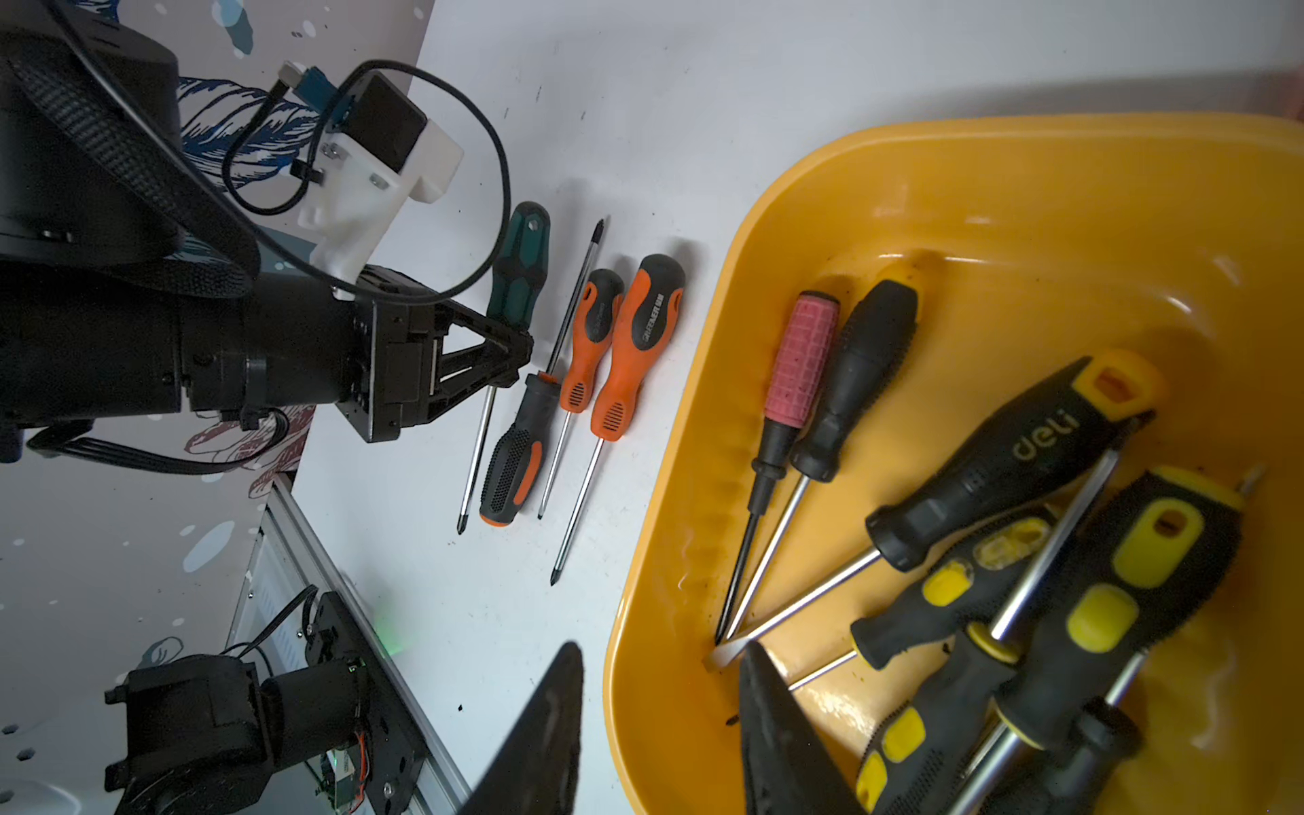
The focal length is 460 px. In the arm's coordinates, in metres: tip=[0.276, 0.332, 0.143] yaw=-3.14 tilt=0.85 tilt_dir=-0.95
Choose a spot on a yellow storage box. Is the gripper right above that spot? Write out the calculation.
Yellow storage box: pixel (678, 494)
Going straight down, the gripper lands at: (811, 583)
Offset right in the picture ≈ -0.037 m
Offset up in the picture ≈ 0.034 m
Picture right, in the arm's axes = (cos(yaw), sin(yaw)) = (cos(-3.14), sin(-3.14)) = (-1.000, -0.002)
Picture up, in the arm's axes = (-sin(yaw), cos(yaw)) = (0.002, -1.000)
Move = offset right * picture right + offset up * picture up = -0.037 * (-1.000, -0.002) + 0.034 * (0.002, -1.000) = (0.037, -0.034) m
Target = tip + move = (0.276, 0.332) + (0.037, -0.034) = (0.313, 0.298) m
Length of the move = sqrt(0.037^2 + (-0.034)^2) = 0.050 m
Lined up (within 0.02 m)? 0.050 >= 0.02, so no
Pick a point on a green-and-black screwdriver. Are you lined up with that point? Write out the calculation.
Green-and-black screwdriver: pixel (523, 267)
Going straight down, the gripper lands at: (811, 583)
Offset right in the picture ≈ -0.147 m
Offset up in the picture ≈ 0.156 m
Picture right, in the arm's axes = (cos(yaw), sin(yaw)) = (cos(-3.14), sin(-3.14)) = (-1.000, -0.002)
Picture up, in the arm's axes = (-sin(yaw), cos(yaw)) = (0.002, -1.000)
Move = offset right * picture right + offset up * picture up = -0.147 * (-1.000, -0.002) + 0.156 * (0.002, -1.000) = (0.147, -0.156) m
Target = tip + move = (0.276, 0.332) + (0.147, -0.156) = (0.423, 0.176) m
Length of the move = sqrt(0.147^2 + (-0.156)^2) = 0.214 m
Lined up (within 0.02 m)? 0.214 >= 0.02, so no
